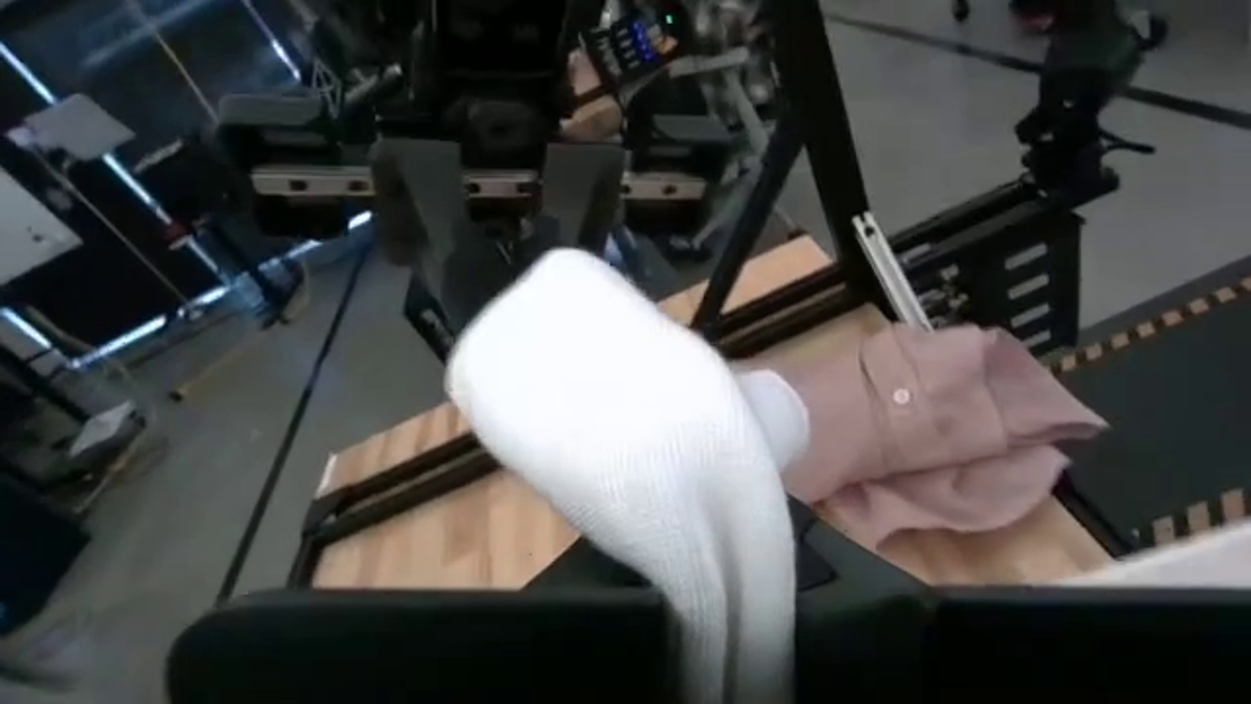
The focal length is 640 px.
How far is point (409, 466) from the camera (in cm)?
80.5
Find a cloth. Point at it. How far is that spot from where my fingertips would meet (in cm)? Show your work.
Where the fingertips would meet: pixel (690, 470), depth ≈ 11.0 cm
Cloth: pixel (935, 411), depth ≈ 48.1 cm
Ahead = object depth − fingertip depth = 48.1 − 11.0 = 37.1 cm
Right of the fingertips ≈ 22.1 cm
Down from the fingertips ≈ 2.1 cm
Straight-line distance = √(ahead² + right² + down²) = √(37.1² + 22.1² + 2.1²) = 43.2 cm
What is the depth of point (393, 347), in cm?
313.9
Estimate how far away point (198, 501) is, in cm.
284.2
